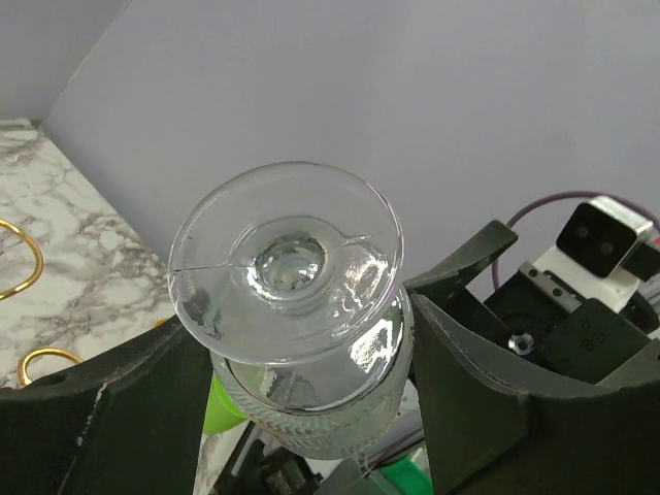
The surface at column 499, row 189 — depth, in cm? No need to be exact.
72
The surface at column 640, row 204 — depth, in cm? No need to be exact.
68
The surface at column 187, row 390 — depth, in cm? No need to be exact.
8
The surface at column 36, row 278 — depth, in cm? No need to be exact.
59
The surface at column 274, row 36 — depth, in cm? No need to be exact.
71
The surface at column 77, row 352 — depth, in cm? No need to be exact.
59
